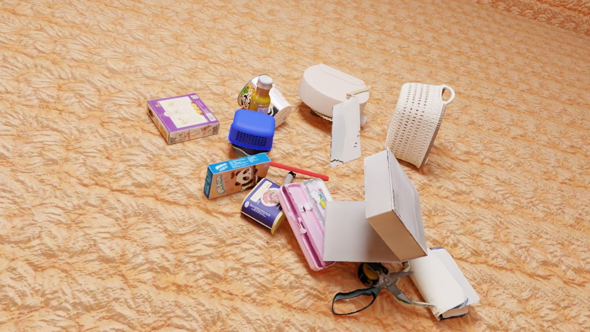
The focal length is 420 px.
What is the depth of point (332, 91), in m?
1.24
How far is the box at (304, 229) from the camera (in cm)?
95.5
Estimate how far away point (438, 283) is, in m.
0.88
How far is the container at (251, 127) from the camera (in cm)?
107.6
